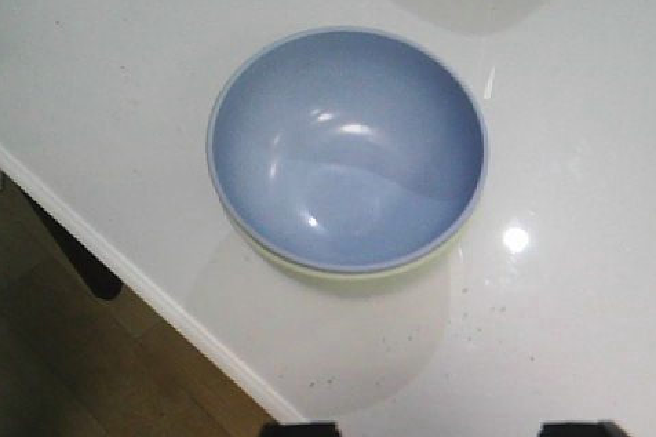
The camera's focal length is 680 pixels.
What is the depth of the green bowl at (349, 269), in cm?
32.5
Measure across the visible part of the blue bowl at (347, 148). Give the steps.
True size: about 13.2 cm
Opposite edges: (208, 152), (484, 152)
Size in pixels = 484 - 208 = 276 px
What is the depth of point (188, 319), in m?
0.36
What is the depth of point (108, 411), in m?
1.19
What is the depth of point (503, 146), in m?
0.42
